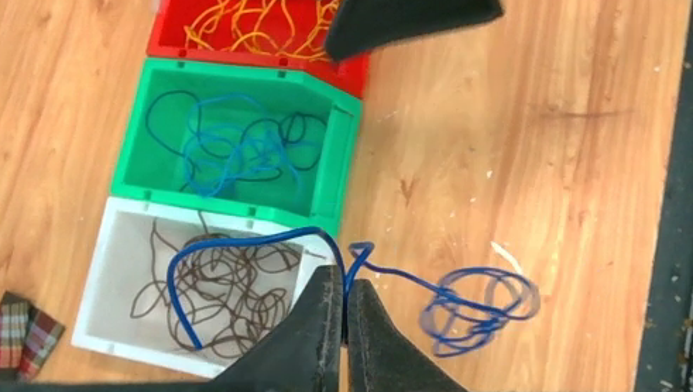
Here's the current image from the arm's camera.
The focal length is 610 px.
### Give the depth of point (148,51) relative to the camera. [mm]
512 millimetres

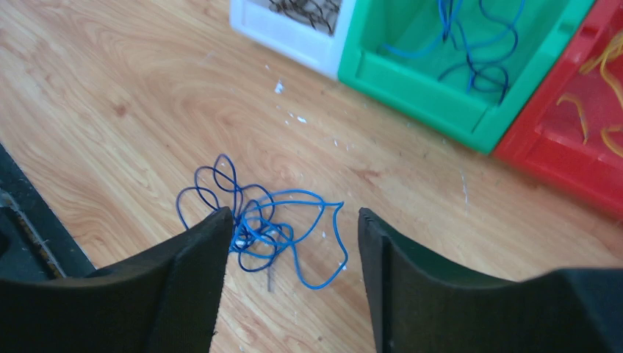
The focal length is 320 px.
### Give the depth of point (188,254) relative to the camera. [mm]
93 millimetres

